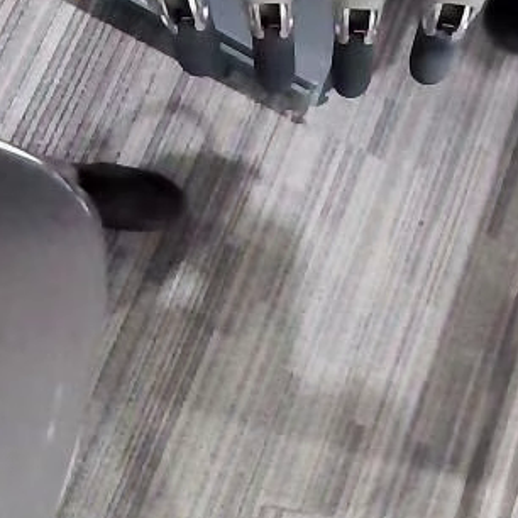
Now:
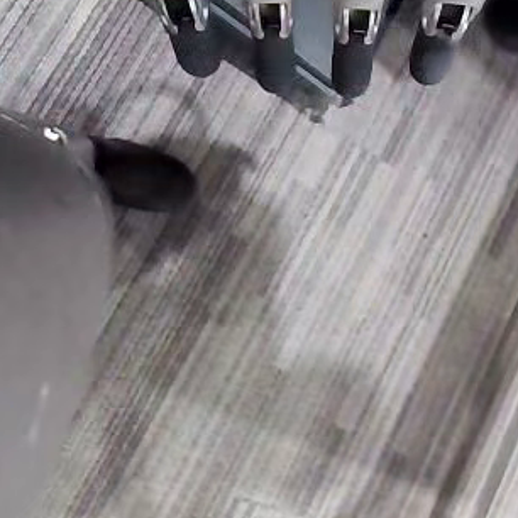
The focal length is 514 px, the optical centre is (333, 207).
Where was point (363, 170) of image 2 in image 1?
[350, 165]
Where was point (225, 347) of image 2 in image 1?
[234, 357]
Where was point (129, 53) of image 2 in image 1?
[102, 76]
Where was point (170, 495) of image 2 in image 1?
[195, 510]
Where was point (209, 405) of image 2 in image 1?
[224, 416]
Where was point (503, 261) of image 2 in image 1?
[503, 239]
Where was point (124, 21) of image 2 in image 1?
[94, 45]
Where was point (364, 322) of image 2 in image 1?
[370, 316]
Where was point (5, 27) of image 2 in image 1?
out of view
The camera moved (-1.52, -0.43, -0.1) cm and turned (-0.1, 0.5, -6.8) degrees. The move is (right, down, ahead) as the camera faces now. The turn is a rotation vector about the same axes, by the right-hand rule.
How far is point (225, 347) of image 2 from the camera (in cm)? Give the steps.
In image 1: (234, 357)
Lens distortion: small
Corrected for the turn = (234, 357) rotated by (0.1, -0.5, 6.8) degrees = (212, 343)
Shift in x = 212 - 225 = -13 px
Pixels from centre = 212 - 333 = -121 px
Depth = (focal length · move right - pixels from centre · move ahead) / shift = (514 · (-1.52) - (-121) · (-0.1)) / (-13) = (-781.28 - 12.1) / (-13) = -793.38 / (-13) = 61.0 cm
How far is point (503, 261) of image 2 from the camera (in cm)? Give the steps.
In image 1: (503, 239)
Lens distortion: small
Corrected for the turn = (503, 239) rotated by (0.1, -0.5, 6.8) degrees = (493, 258)
Shift in x = 493 - 503 = -10 px
Pixels from centre = 493 - 333 = 160 px
Depth = (focal length · move right - pixels from centre · move ahead) / shift = (514 · (-1.52) - 160 · (-0.1)) / (-10) = (-781.28 - (-16)) / (-10) = -765.28 / (-10) = 76.5 cm
